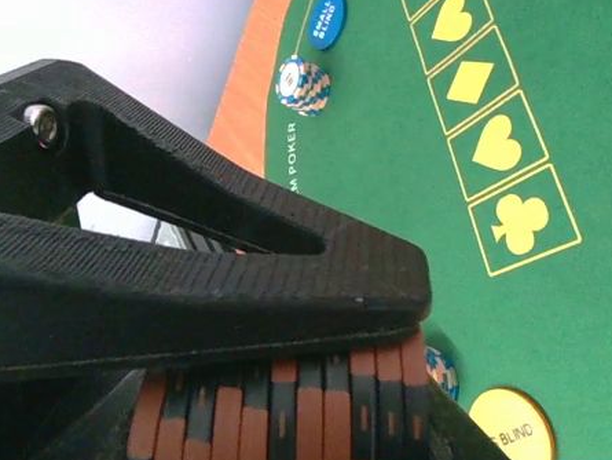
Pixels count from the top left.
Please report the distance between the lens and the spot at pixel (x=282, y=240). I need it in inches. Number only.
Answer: 3.4
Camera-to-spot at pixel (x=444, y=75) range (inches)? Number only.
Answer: 13.3
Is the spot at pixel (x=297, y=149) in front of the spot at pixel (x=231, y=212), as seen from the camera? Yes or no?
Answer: No.
